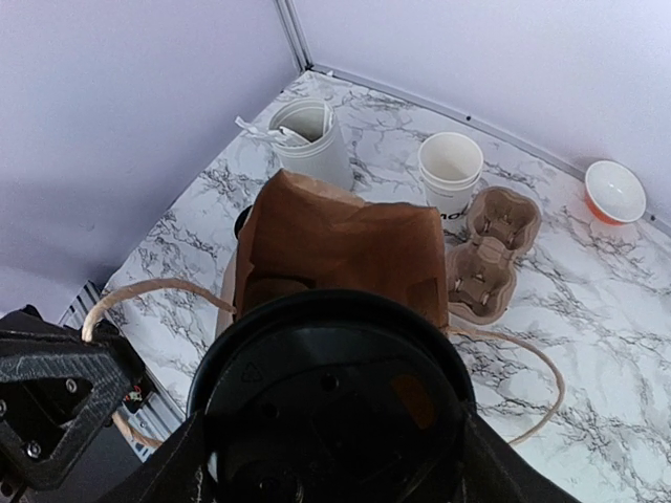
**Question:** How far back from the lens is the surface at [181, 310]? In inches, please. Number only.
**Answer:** 23.1

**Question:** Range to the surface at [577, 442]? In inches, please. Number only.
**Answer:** 14.1

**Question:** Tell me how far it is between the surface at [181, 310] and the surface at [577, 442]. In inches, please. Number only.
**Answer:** 25.6

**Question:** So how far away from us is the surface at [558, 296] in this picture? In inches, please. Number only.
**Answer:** 17.9

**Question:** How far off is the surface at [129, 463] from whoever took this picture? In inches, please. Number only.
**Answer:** 18.8

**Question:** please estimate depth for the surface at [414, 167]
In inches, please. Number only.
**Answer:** 24.0

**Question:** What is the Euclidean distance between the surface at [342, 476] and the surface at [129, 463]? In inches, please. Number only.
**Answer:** 23.9

